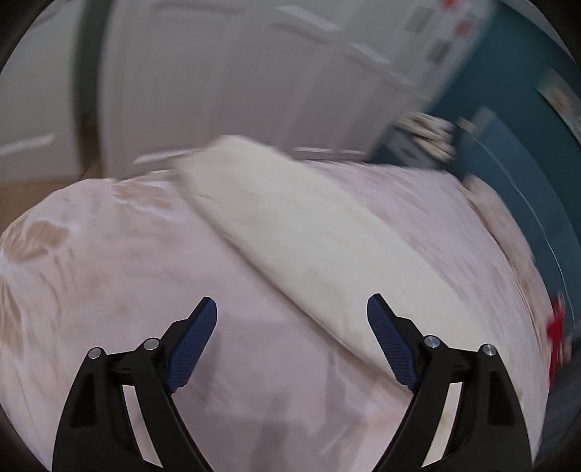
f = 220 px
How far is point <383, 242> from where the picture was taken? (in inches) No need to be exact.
Approximately 10in.
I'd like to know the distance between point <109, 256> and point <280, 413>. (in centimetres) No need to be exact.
I get 17cm.
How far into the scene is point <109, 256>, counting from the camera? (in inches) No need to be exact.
Maybe 5in.
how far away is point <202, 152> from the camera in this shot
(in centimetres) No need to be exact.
Roughly 22cm from the viewpoint.
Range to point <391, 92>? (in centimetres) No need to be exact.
The camera is 105cm from point <391, 92>.
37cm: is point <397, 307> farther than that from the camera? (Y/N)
N.
